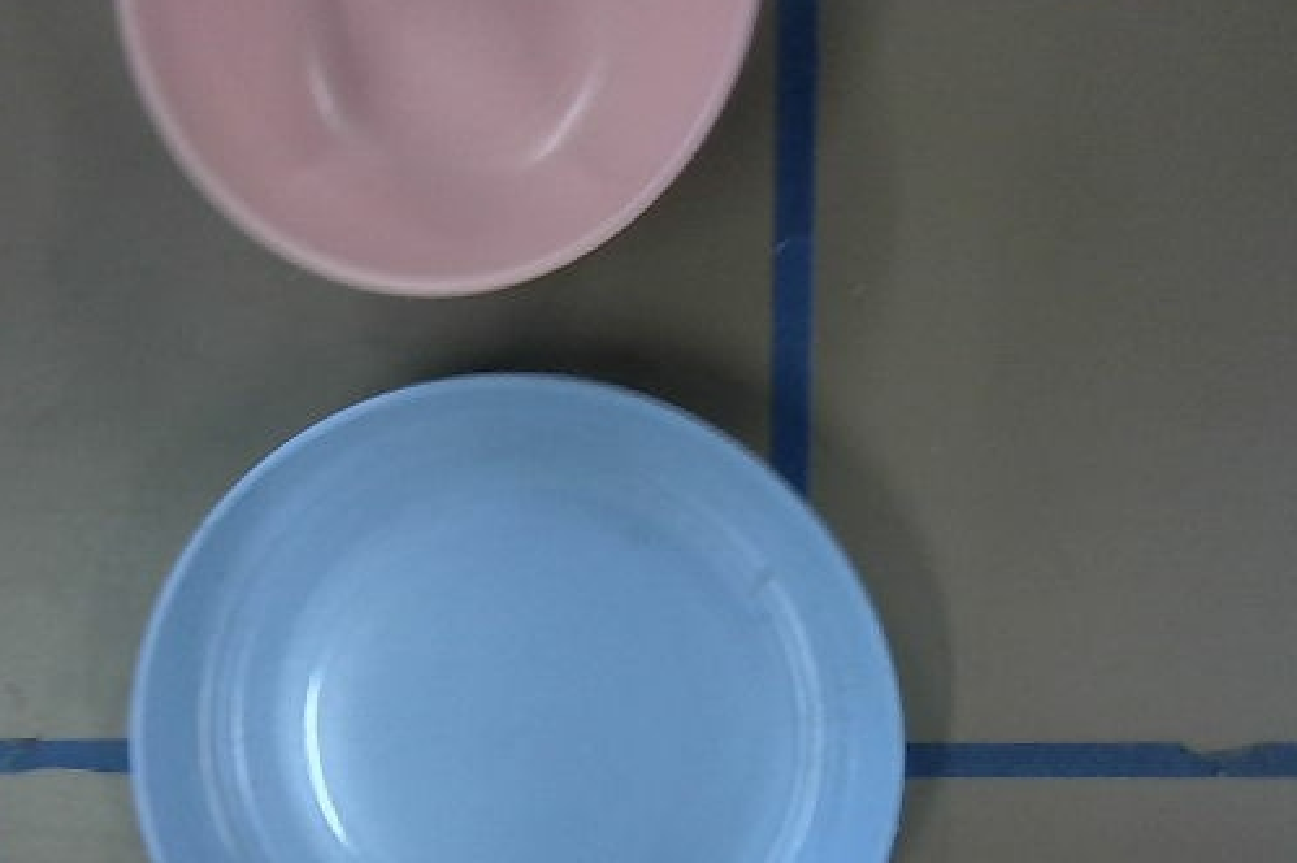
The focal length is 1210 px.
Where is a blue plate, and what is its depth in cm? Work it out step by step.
Position in the image: (518, 723)
Opposite edges: (133, 743), (900, 743)
Apparent size = 900 - 133 = 767 px
Real size ≈ 20.0 cm
Depth = focal length · real size / apparent size = 1210 · 20.0 / 767 = 31.6 cm
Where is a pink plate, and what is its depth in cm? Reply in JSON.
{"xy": [419, 131], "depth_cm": 30.4}
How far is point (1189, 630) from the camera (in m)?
0.318
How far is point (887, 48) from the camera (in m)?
0.297
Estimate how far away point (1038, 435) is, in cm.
31.1
